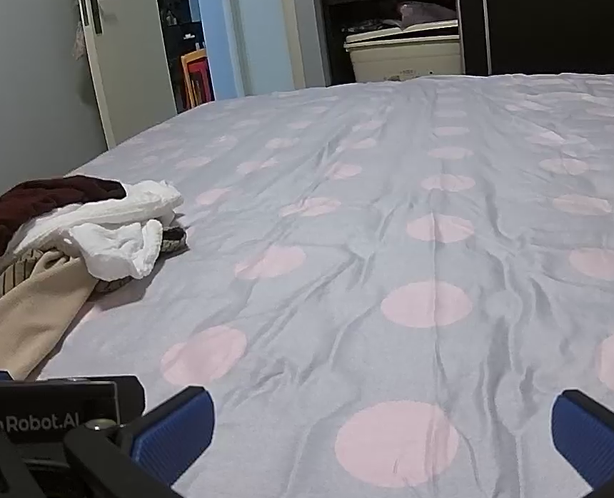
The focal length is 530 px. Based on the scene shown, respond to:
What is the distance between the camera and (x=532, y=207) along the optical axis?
566 millimetres

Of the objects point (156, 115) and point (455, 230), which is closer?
point (455, 230)

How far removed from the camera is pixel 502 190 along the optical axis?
2.064 ft

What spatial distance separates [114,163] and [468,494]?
110.3 cm

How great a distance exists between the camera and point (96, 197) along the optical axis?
622 mm

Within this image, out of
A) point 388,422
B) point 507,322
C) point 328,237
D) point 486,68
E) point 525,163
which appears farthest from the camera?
point 486,68

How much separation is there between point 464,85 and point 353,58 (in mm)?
1340

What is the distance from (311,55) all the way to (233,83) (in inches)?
54.96

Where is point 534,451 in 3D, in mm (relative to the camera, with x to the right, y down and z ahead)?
(124, 113, 264)

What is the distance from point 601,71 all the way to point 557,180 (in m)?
1.90

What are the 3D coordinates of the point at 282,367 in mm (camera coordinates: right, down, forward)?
(-19, 84, 376)

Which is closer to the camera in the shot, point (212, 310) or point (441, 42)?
point (212, 310)

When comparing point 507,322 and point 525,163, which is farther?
point 525,163

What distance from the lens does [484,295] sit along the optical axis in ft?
1.37

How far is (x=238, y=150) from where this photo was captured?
1.03m

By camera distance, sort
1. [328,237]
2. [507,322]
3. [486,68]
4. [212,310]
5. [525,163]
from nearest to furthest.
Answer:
1. [507,322]
2. [212,310]
3. [328,237]
4. [525,163]
5. [486,68]

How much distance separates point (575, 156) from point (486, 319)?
449 mm

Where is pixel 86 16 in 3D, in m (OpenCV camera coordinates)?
(-0.929, -0.944, 1.924)

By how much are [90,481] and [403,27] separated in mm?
2651

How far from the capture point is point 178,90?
3.90m

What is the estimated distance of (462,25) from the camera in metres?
2.26

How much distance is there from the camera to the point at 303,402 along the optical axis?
13.35 inches

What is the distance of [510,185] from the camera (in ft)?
2.10
